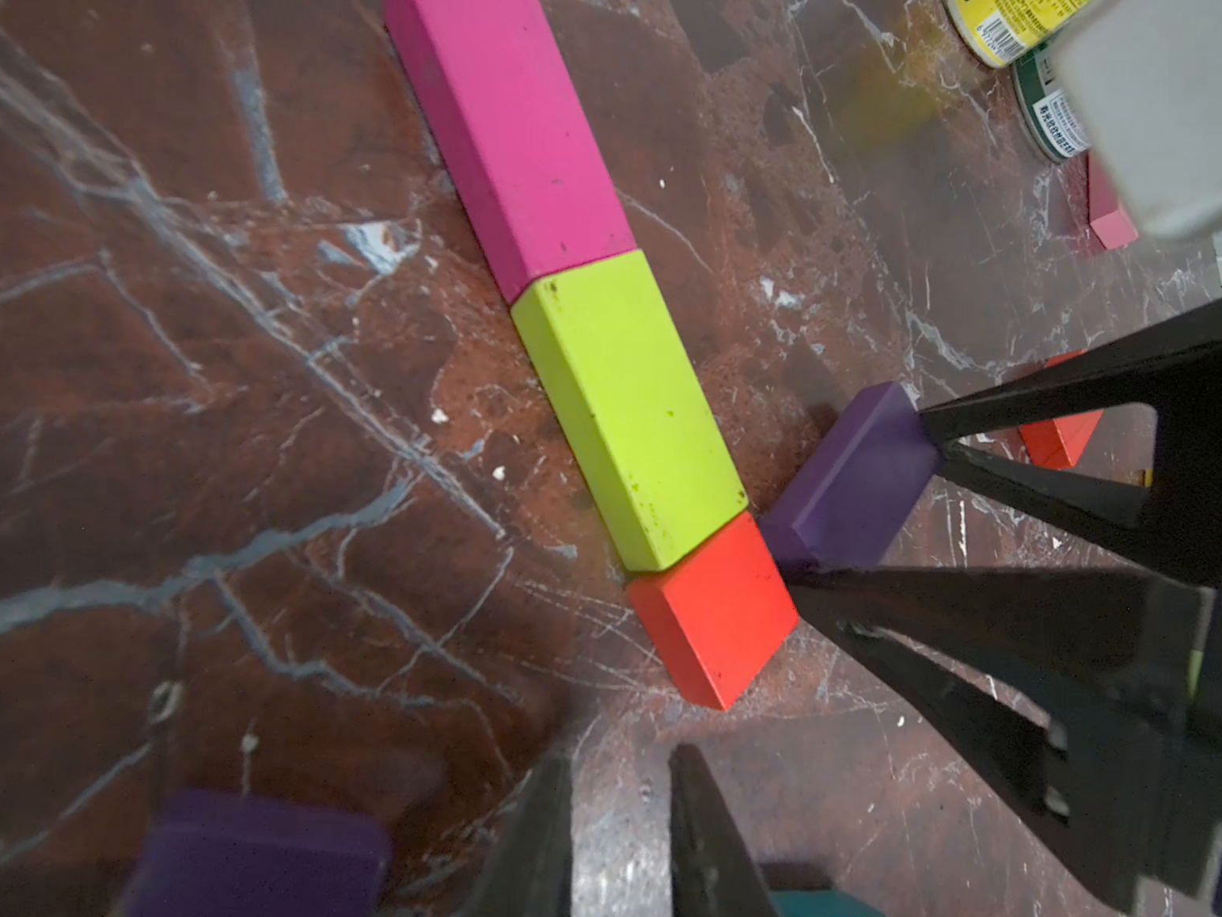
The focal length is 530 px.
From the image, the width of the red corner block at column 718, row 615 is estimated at 33 mm.
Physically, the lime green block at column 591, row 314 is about 59 mm in length.
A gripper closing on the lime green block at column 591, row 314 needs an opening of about 32 mm.
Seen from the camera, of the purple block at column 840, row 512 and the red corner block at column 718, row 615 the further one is the purple block.
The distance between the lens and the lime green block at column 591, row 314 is 108 mm.
